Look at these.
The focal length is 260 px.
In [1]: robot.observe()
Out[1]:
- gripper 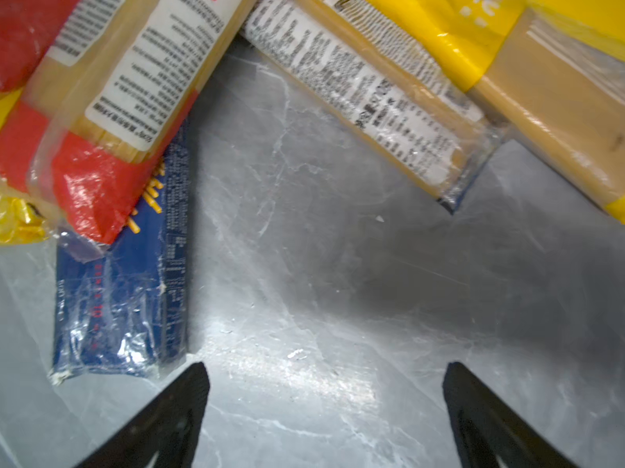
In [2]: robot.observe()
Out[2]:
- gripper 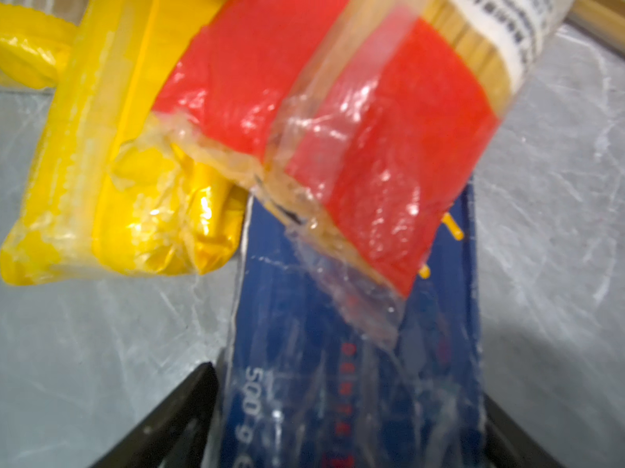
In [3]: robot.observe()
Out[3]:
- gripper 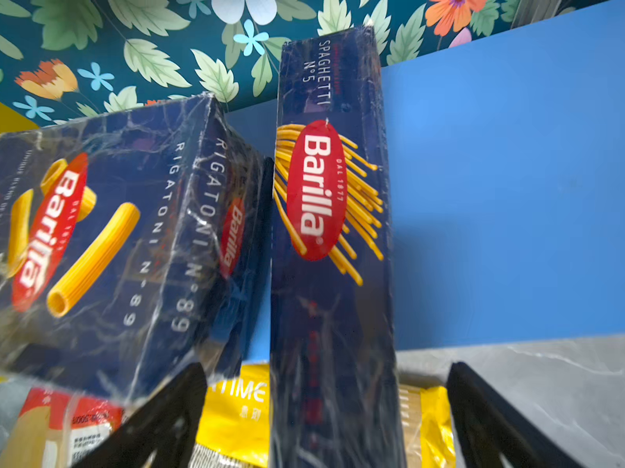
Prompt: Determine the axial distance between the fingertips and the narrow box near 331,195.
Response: About 0.067 meters

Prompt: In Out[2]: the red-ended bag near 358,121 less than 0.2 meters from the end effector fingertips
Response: Yes

